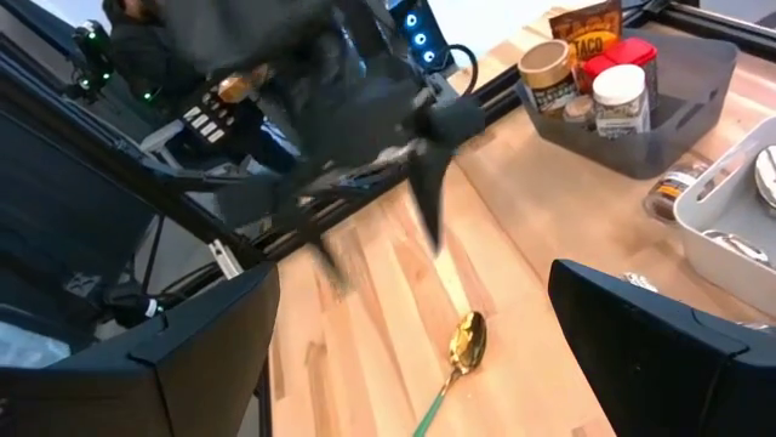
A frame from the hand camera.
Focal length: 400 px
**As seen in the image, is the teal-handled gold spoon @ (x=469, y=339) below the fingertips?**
Yes

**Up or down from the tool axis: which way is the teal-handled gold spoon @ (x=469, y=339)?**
Down

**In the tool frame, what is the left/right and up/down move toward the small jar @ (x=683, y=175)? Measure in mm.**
Right 275mm, then down 40mm

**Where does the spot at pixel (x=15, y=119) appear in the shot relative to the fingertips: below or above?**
Above

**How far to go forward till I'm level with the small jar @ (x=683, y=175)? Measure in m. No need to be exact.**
About 0.27m

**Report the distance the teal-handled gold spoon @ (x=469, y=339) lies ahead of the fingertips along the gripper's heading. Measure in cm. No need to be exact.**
About 24cm

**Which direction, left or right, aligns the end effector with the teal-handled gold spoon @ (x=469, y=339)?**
Right

